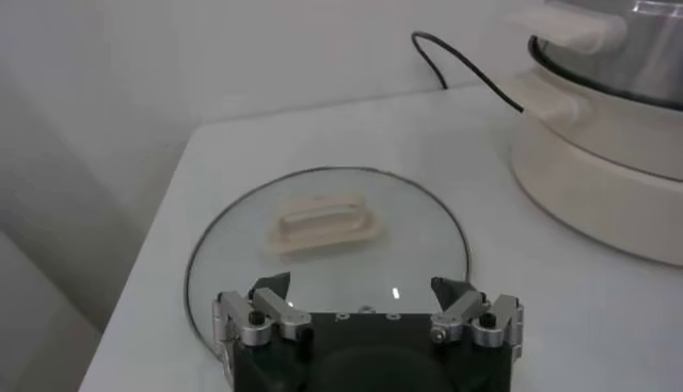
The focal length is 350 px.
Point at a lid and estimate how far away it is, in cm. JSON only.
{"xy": [349, 228], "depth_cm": 33.1}
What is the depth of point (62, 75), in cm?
53.2
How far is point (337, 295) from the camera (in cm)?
31.3
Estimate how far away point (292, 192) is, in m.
0.43
